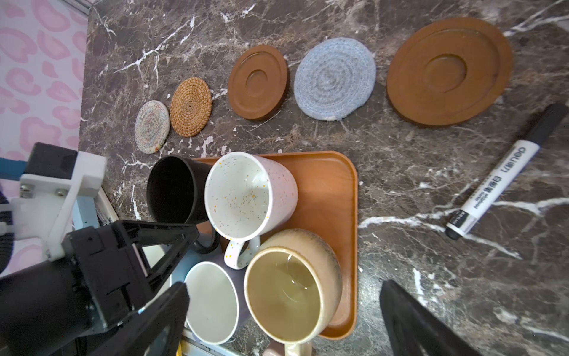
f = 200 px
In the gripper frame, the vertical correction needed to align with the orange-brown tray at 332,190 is 44 millimeters down.
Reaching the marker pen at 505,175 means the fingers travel 211 millimeters to the right, 5 millimeters up and 110 millimeters forward.
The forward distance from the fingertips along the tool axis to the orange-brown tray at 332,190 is 169 millimeters.
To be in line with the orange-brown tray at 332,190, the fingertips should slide 65 millimeters to the right.
